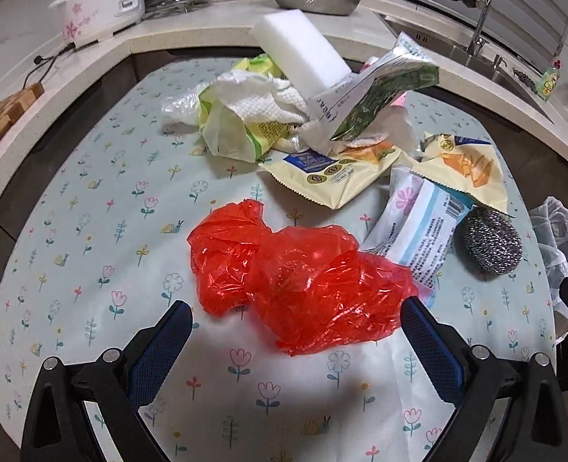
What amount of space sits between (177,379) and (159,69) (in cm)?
53.9

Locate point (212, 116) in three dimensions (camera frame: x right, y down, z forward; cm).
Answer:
(-6.5, -10.2, 20.8)

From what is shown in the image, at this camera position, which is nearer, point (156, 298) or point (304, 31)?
point (156, 298)

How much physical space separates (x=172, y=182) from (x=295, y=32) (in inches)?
7.64

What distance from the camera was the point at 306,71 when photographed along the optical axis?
0.21 metres

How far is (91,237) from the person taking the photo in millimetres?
200

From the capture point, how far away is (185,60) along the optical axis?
0.41 meters

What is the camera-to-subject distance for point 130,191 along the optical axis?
23.0 centimetres

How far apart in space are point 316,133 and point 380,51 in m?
0.28

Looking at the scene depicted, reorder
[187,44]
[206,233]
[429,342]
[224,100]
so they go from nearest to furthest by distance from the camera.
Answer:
[429,342]
[206,233]
[224,100]
[187,44]

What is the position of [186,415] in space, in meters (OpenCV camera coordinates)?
(-0.068, 0.128, 0.133)

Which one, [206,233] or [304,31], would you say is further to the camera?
[304,31]

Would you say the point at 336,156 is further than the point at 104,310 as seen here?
Yes

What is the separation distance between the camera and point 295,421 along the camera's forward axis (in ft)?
0.45

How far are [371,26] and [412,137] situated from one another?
44.7cm

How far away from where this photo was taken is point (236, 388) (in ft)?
0.48

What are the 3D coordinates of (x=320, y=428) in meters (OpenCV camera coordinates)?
(0.023, 0.134, 0.134)

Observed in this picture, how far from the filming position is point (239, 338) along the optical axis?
167mm

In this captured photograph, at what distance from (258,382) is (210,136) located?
20.5 cm

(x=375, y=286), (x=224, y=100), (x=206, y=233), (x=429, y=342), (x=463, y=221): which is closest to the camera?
(x=429, y=342)

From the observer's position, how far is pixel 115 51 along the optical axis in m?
0.33

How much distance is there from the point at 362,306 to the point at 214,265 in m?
0.08

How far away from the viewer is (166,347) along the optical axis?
0.09 metres
